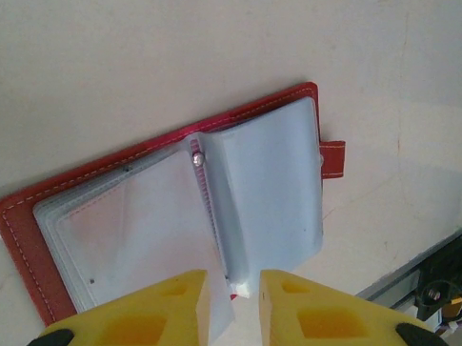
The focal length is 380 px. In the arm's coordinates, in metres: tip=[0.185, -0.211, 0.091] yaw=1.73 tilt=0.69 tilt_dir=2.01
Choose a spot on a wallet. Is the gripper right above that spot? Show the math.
Wallet: at (26, 245)
Where the gripper would land: (126, 204)
Error right in the image ≈ -0.035 m
Error up in the image ≈ -0.009 m
Image right, in the arm's axes = (cos(yaw), sin(yaw)) = (cos(1.73), sin(1.73)) = (-0.159, 0.987)
Image up, in the arm's axes = (-sin(yaw), cos(yaw)) = (-0.987, -0.159)
Move = error right * image right + error up * image up = -0.035 * (-0.159, 0.987) + (-0.009) * (-0.987, -0.159) = (0.014, -0.033) m
Goal = tip + move = (0.185, -0.211) + (0.014, -0.033) = (0.199, -0.244) m
Distance to move = sqrt(0.014^2 + (-0.033)^2) = 0.036 m
Lined up (within 0.02 m)? 0.036 >= 0.02, so no
